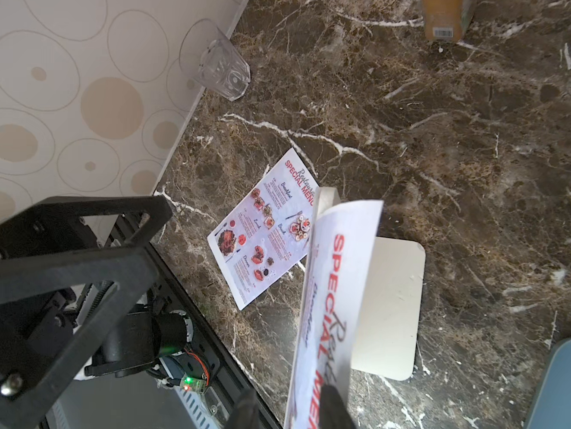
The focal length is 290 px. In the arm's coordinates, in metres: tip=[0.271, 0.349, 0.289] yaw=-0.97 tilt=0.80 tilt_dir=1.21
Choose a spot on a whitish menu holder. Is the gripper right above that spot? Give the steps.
Whitish menu holder: pixel (390, 306)
Spot straight below the gripper: (410, 323)
Offset right in the picture ~ -0.019 m
Offset up in the picture ~ 0.017 m
Picture right, in the arm's axes = (cos(yaw), sin(yaw)) = (cos(-0.97), sin(-0.97)) = (0.565, -0.825)
Picture up, in the arm's axes = (-sin(yaw), cos(yaw)) = (0.825, 0.565)
Move = offset right * picture right + offset up * picture up = -0.019 * (0.565, -0.825) + 0.017 * (0.825, 0.565) = (0.003, 0.025) m
New position = tip + move = (0.271, 0.349) + (0.003, 0.025) = (0.274, 0.374) m
Length of the move = sqrt(0.003**2 + 0.025**2) = 0.025 m
Lined up (within 0.02 m)? 0.025 >= 0.02, so no
